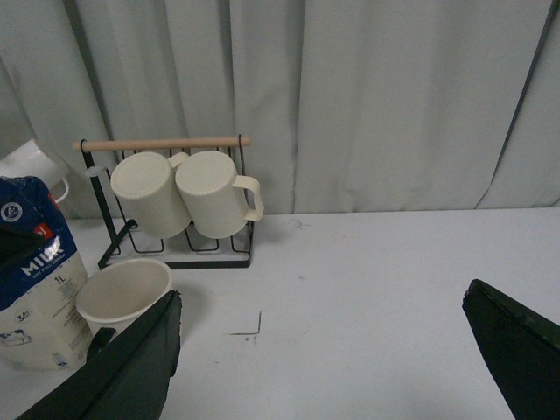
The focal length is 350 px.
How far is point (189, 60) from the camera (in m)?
0.46
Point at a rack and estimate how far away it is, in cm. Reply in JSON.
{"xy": [211, 254], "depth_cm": 53.3}
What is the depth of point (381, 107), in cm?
51.1
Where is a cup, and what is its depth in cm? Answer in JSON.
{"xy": [211, 185], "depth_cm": 41.5}
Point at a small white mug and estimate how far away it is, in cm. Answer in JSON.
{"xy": [123, 290], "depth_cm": 40.4}
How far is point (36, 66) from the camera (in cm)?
47.0
